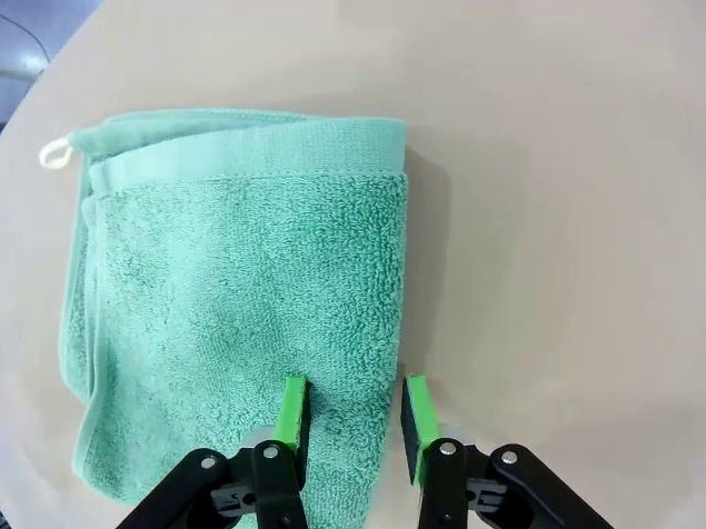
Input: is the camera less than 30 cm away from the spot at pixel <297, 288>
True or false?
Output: true
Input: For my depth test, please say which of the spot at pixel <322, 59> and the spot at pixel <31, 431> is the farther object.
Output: the spot at pixel <31, 431>
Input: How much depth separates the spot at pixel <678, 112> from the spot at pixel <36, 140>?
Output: 9.8 cm
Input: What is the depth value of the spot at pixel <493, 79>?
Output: 13.5 cm
